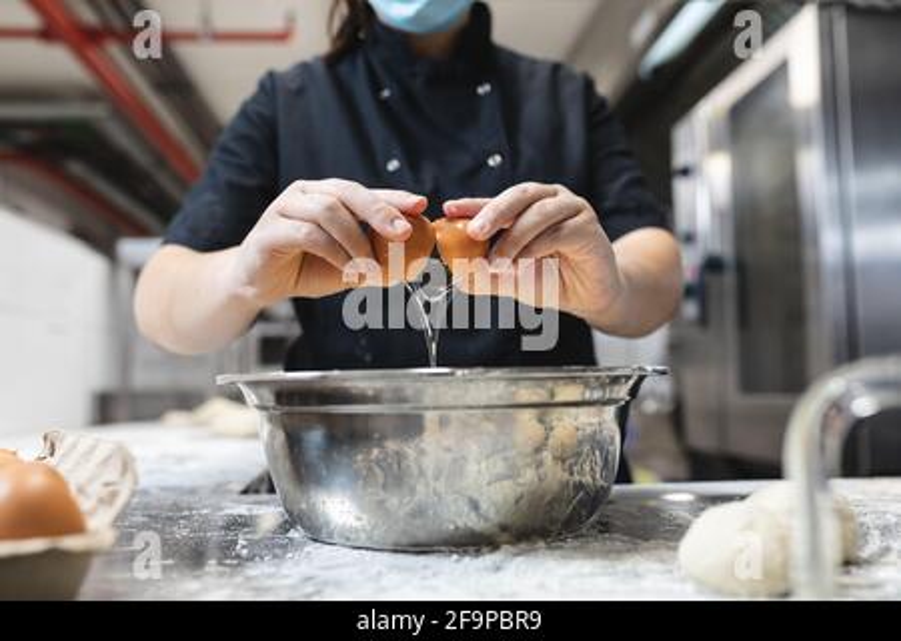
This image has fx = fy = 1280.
* **the bowl rim at <445, 373> distance to camera:** 84 cm
* **the brown egg at <409, 251>_width:** 5 cm
* **camera depth of the stainless steel mixing bowl at <443, 451>:** 87 cm
* **depth at the brown egg at <409, 251>:** 95 cm
